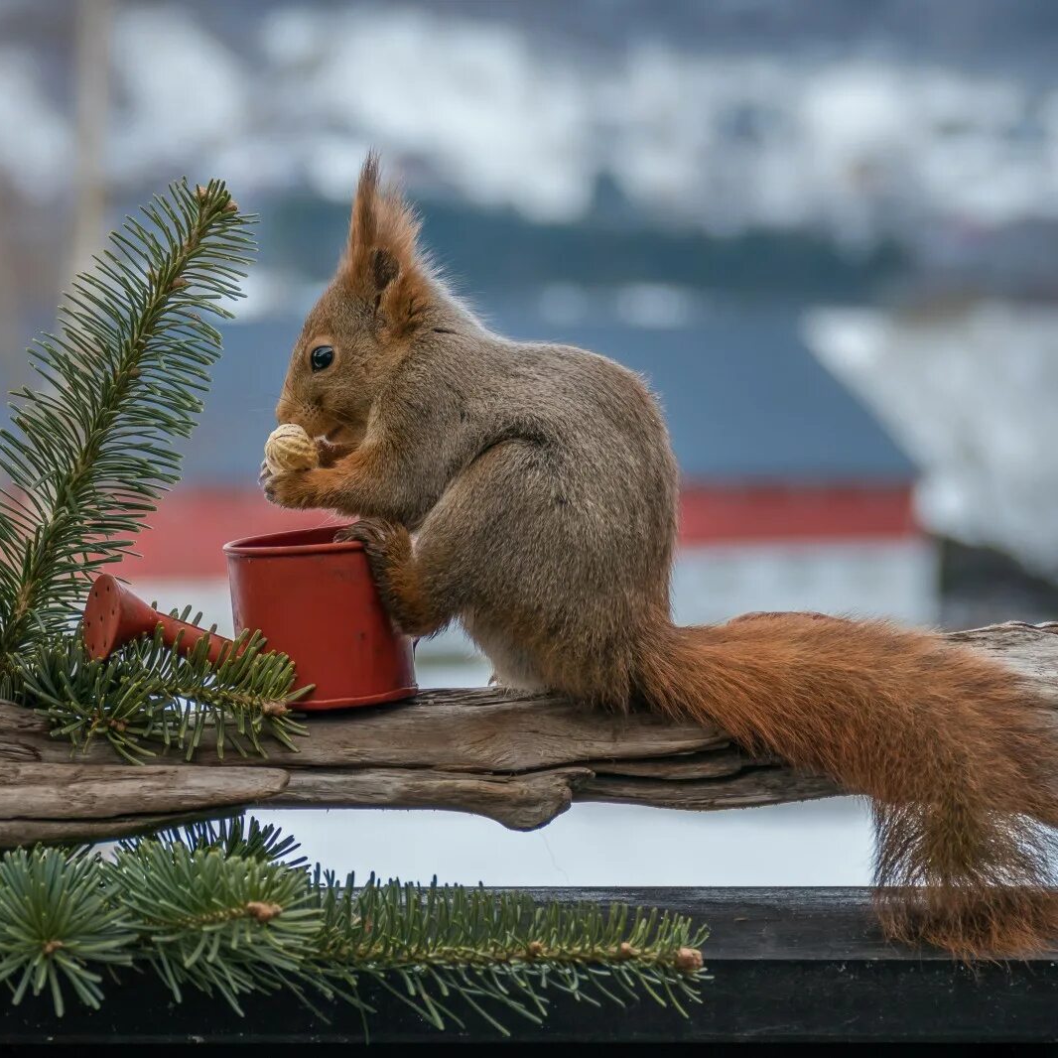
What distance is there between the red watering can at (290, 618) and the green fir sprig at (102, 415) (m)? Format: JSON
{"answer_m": 0.087}
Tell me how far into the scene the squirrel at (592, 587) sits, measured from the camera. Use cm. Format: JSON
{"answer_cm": 66.7}
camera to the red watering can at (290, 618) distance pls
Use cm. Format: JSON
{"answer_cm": 64.0}
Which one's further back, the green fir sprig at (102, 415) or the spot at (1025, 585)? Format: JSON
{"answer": "spot at (1025, 585)"}
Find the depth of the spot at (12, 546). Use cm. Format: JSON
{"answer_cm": 62.3}
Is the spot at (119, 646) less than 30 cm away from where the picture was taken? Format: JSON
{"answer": false}
